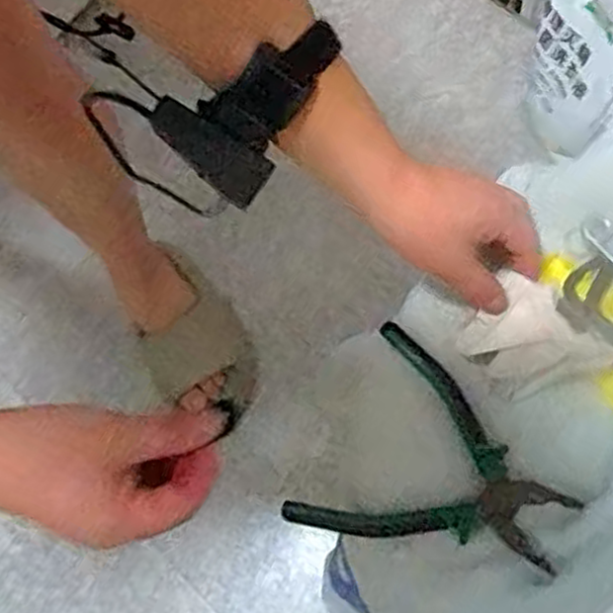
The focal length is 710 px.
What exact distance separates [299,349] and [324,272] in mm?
108

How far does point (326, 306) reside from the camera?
0.957 metres

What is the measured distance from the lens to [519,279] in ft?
1.517

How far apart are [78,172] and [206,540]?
46.0 centimetres

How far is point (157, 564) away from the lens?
903 millimetres

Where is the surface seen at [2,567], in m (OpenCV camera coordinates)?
(-0.345, 0.298, 0.935)

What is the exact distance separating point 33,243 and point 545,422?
849 mm

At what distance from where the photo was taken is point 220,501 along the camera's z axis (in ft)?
2.962

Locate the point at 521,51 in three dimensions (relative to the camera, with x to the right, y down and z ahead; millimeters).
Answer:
(321, -381, 1003)

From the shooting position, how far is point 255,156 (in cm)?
39.7

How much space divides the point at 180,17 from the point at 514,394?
12.39 inches

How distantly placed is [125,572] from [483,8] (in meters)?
0.917

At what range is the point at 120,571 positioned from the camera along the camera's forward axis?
2.981 ft

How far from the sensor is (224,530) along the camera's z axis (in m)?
0.893

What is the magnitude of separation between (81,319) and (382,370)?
450mm

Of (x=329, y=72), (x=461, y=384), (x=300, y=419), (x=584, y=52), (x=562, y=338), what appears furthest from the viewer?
(x=300, y=419)

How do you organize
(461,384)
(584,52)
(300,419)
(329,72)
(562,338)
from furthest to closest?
(300,419)
(584,52)
(461,384)
(562,338)
(329,72)

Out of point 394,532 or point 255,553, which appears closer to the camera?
point 394,532

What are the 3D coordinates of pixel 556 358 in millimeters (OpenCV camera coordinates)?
(160, 33, 444)

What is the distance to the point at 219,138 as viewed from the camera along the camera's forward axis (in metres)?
0.394

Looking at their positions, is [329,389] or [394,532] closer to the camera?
[394,532]

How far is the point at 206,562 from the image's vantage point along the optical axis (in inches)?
35.07

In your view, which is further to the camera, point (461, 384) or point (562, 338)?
point (461, 384)
